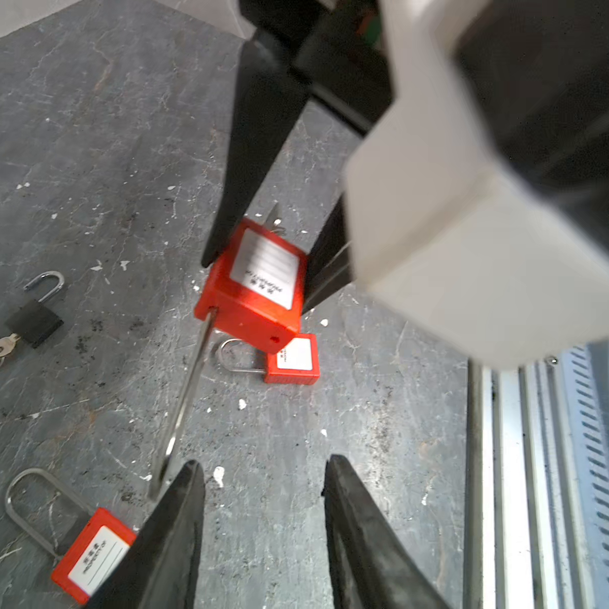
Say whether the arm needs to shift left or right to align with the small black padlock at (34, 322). The answer is left.
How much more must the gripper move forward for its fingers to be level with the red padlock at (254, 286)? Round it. 6 cm along the approach axis.
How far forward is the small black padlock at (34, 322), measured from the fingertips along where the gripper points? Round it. Something like 17 cm.
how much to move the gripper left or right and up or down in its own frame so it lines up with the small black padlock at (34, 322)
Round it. It's 18 cm to the left and 6 cm down in the gripper's frame.
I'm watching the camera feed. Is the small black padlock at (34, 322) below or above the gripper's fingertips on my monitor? The small black padlock at (34, 322) appears above the gripper's fingertips in the picture.
